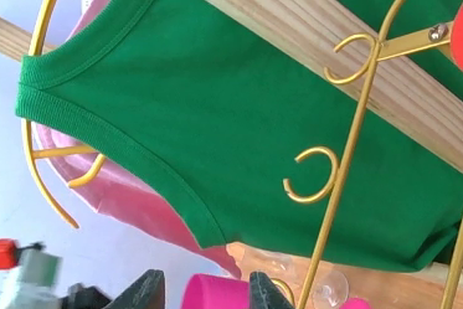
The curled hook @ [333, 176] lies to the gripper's right.
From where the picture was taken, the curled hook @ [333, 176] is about 10 in away.
